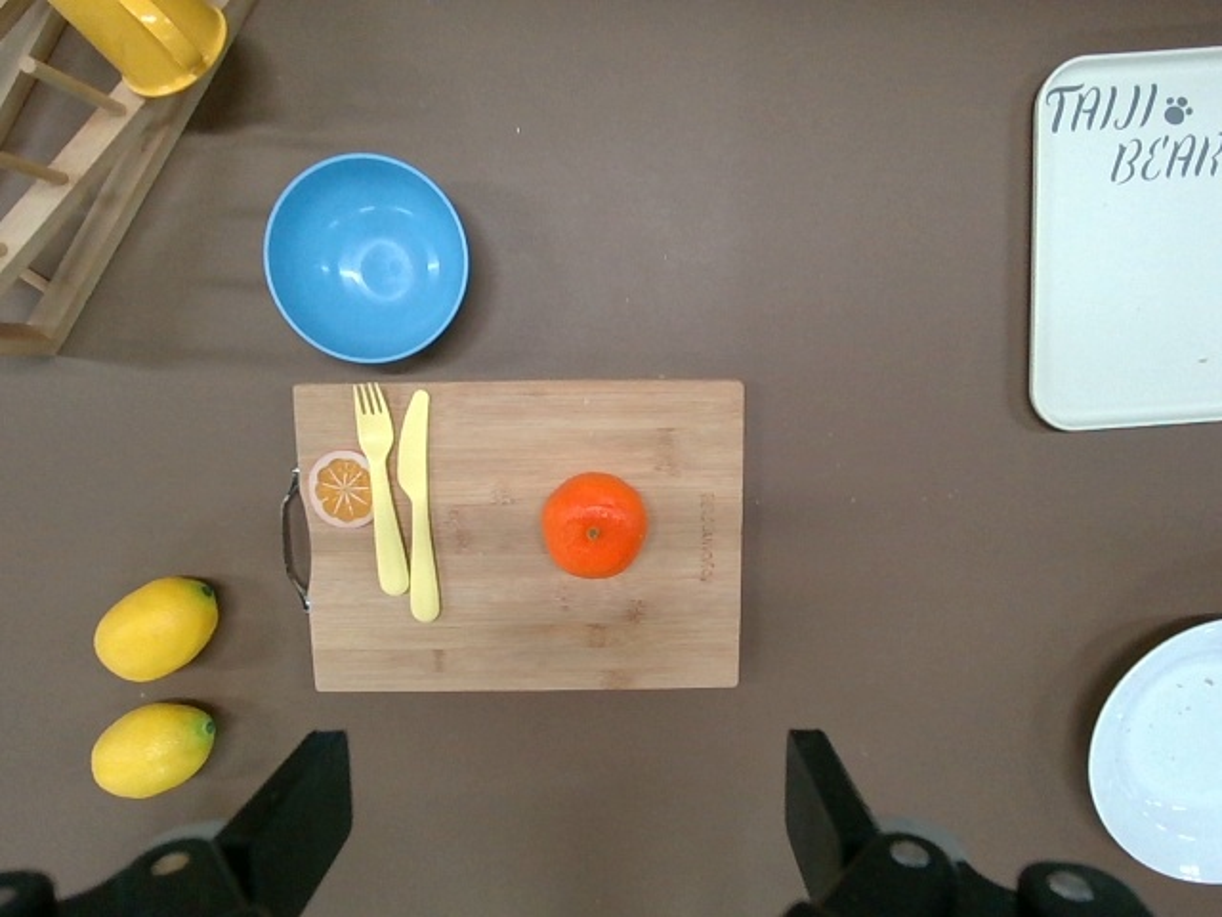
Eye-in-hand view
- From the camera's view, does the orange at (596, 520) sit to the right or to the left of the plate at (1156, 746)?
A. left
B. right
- A
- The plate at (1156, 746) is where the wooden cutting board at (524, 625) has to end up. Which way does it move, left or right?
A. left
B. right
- B
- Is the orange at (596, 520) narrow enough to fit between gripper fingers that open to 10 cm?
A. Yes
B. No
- A
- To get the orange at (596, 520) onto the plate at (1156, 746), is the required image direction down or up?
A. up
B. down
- B
